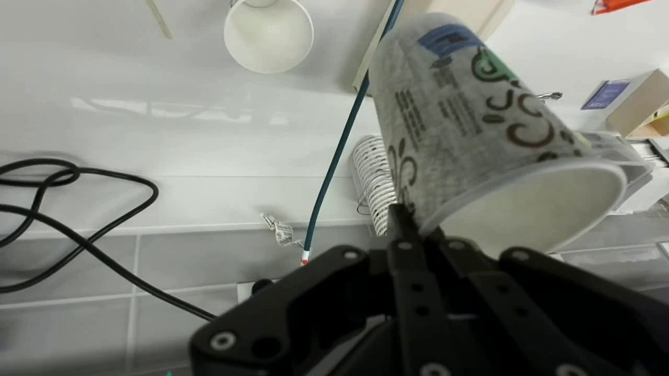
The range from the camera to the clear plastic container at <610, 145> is 0.817m.
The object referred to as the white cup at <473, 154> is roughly 0.134m long.
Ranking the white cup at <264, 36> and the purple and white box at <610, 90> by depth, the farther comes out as the purple and white box.
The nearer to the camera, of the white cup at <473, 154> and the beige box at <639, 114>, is the white cup.
